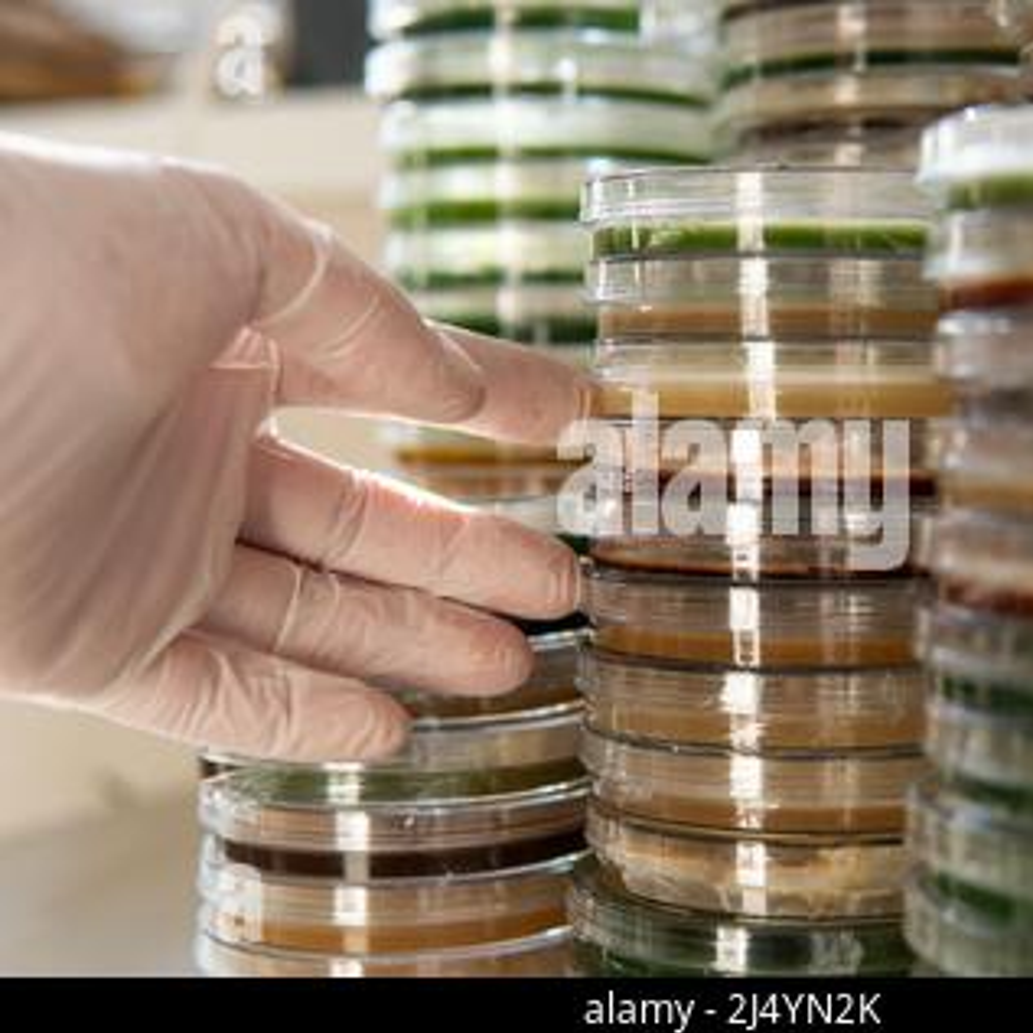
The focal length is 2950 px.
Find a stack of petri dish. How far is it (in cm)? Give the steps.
Pixel: (754, 571)
Endpoints: (741, 969), (767, 174)
Span in the image = sqrt((767 - 741)**2 + (969 - 174)**2) = 795 px
Real span ~ 14.4 cm
Distance from the camera = focal length * real span / span in the image = 2950 * 14.4 / 795 = 53.4 cm
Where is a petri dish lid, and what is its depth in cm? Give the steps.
Pixel: (379, 819)
Endpoints: (200, 816), (578, 819)
Span in the image = sqrt((578 - 200)**2 + (819 - 816)**2) = 378 px
Real span ~ 7.8 cm
Distance from the camera = focal length * real span / span in the image = 2950 * 7.8 / 378 = 60.9 cm
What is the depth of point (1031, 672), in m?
0.46
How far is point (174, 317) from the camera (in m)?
0.55
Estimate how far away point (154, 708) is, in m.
0.60
